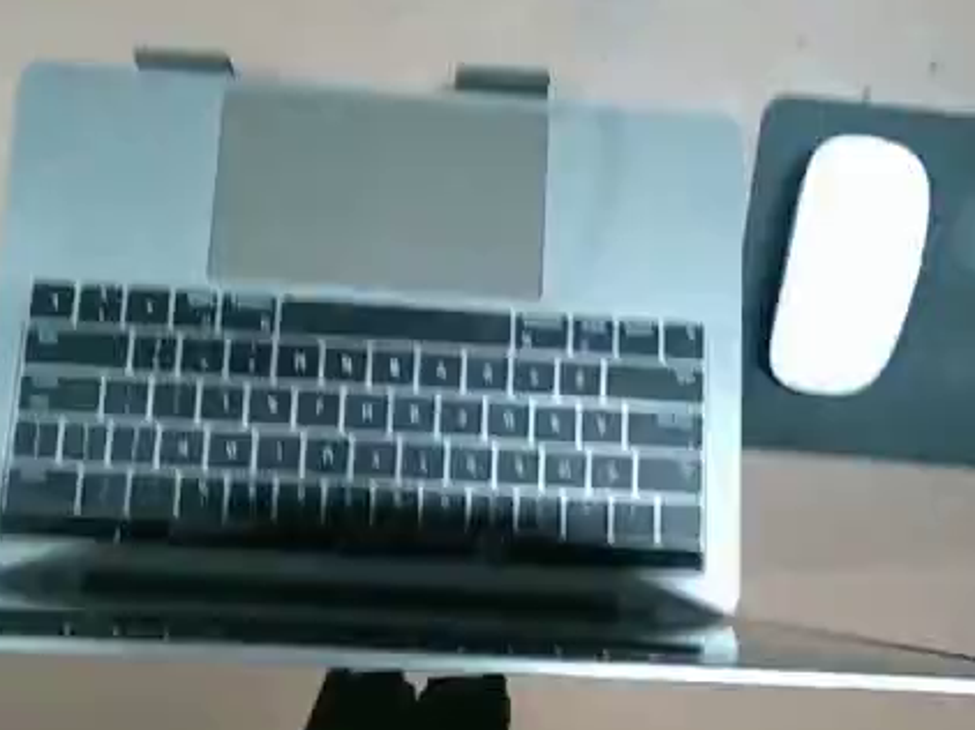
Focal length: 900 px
the silver laptop depth (from camera) ... 35.9 centimetres
the white mouse_width ... 5.8 centimetres
the silver laptop at x=350, y=340 ↔ the white mouse at x=858, y=246 distance ... 22.4 centimetres
the white mouse length estimate ... 11.2 centimetres
